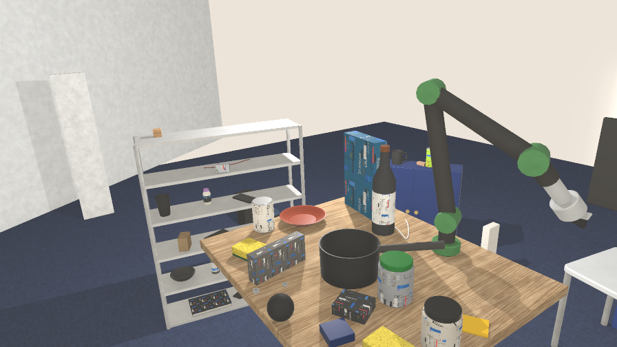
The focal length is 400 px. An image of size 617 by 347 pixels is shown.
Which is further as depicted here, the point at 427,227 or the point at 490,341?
the point at 427,227

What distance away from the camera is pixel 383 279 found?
98.0 centimetres

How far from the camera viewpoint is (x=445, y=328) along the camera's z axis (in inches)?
31.75

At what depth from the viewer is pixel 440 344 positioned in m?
0.822

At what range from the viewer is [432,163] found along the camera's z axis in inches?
45.85

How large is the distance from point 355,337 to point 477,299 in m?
0.342

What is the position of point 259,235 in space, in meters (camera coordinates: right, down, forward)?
(-0.166, 0.213, 1.381)

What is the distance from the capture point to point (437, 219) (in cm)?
119.0

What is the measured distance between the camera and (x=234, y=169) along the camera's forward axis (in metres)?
2.193

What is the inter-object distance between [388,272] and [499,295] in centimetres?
30.7

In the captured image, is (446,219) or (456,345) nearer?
(456,345)

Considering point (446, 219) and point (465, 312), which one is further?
point (446, 219)

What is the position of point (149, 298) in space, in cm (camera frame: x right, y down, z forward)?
(-100.3, 78.7, 253.8)

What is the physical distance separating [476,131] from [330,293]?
563 mm

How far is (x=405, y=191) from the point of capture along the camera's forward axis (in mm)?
2848

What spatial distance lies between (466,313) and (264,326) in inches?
60.09

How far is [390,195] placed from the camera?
4.268ft
